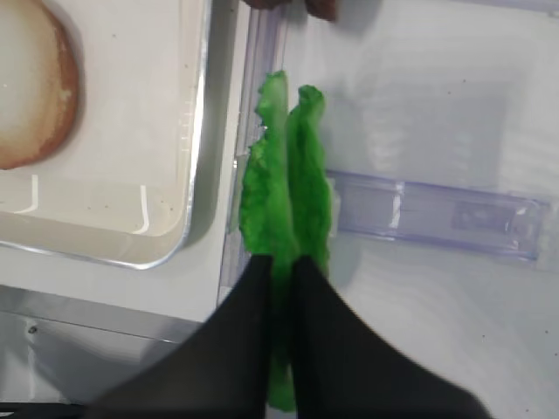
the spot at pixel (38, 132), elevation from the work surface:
2cm.
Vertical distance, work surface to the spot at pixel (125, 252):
2cm.
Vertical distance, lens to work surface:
23cm.
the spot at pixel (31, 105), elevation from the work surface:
2cm.
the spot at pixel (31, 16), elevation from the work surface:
2cm.
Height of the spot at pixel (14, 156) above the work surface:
2cm.
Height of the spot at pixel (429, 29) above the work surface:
0cm.
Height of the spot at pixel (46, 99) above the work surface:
2cm.
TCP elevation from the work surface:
12cm.
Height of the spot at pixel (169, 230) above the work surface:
0cm.
